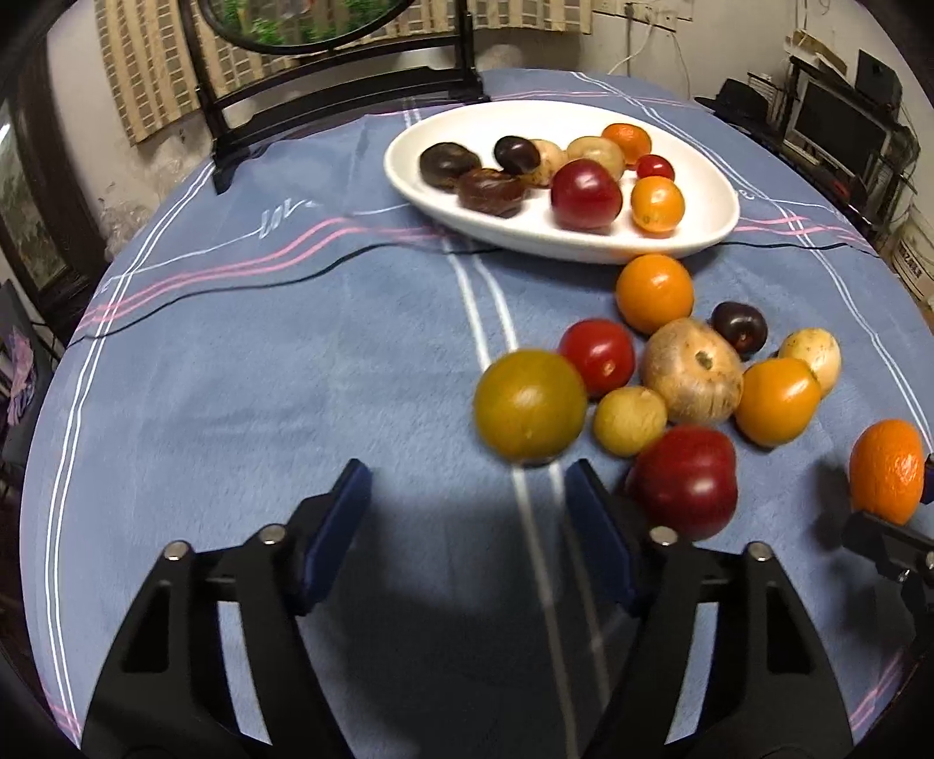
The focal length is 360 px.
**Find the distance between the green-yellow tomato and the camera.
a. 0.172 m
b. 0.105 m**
b

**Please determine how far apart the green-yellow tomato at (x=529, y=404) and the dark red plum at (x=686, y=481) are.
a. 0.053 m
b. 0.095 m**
a

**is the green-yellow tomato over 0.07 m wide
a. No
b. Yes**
a

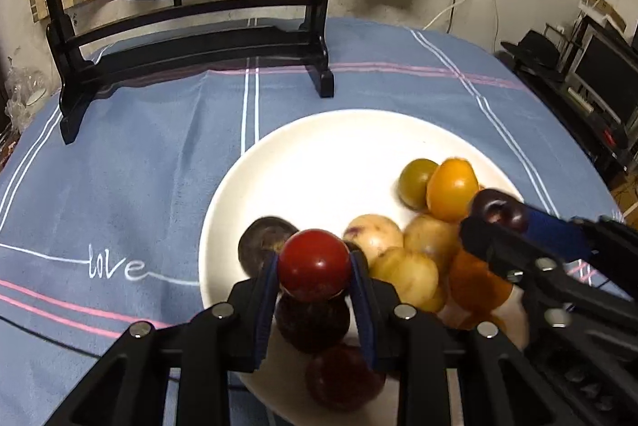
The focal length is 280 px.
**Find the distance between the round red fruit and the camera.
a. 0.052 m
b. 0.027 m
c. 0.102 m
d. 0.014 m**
c

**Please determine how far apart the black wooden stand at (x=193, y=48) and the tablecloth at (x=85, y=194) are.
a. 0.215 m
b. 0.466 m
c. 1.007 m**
a

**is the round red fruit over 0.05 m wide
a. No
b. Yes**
a

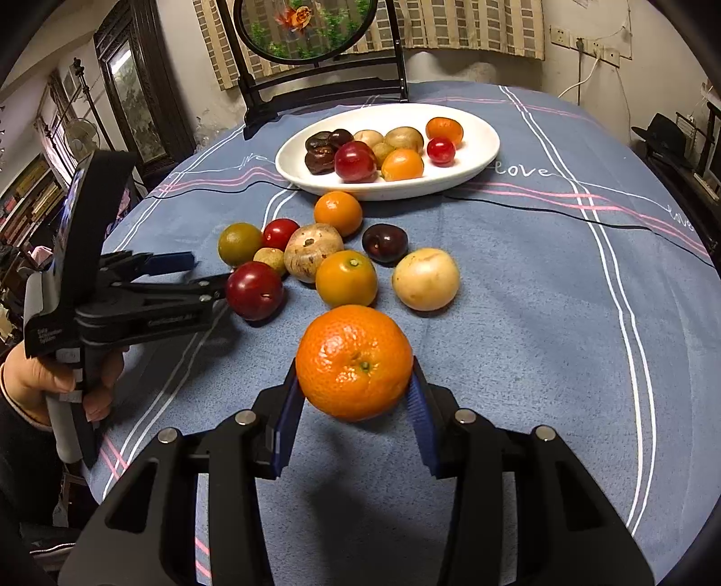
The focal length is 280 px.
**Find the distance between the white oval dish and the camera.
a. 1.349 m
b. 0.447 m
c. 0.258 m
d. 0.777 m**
c

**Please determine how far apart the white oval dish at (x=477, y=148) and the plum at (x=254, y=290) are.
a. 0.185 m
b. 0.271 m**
b

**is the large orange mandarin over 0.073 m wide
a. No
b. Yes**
a

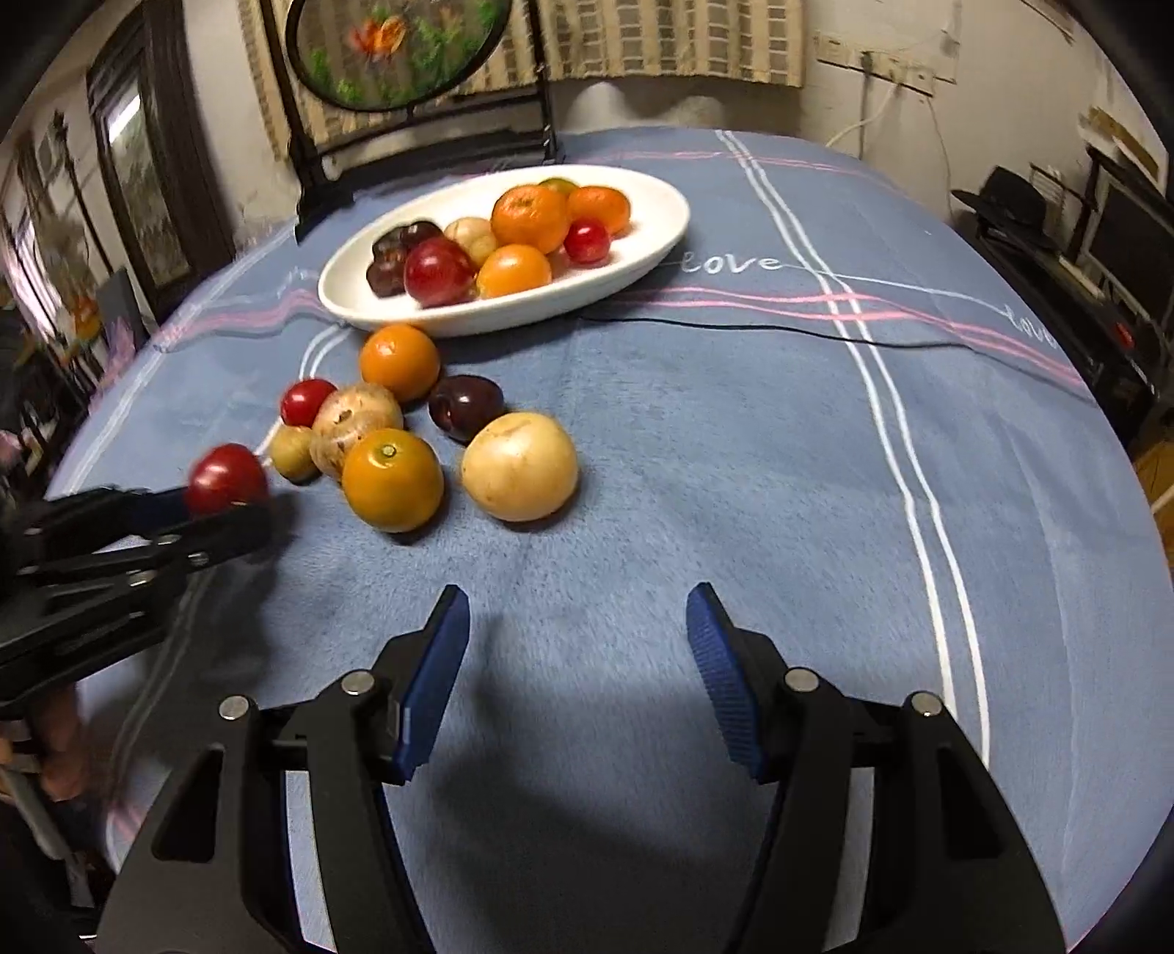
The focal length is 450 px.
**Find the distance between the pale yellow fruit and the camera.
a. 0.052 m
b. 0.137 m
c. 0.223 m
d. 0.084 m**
b

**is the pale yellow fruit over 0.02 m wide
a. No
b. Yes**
b

